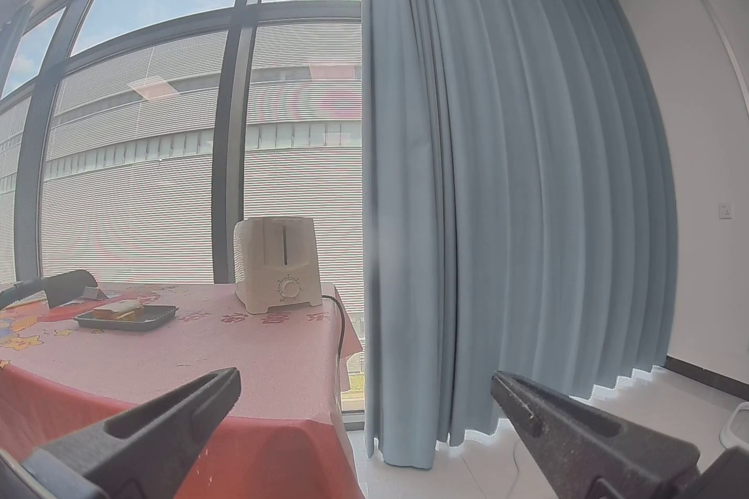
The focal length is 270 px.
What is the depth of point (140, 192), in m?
1.025
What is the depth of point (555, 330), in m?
1.001
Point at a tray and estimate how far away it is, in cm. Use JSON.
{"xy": [146, 323], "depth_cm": 30.5}
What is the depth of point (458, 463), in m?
0.849
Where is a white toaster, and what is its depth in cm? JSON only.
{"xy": [276, 266], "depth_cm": 44.0}
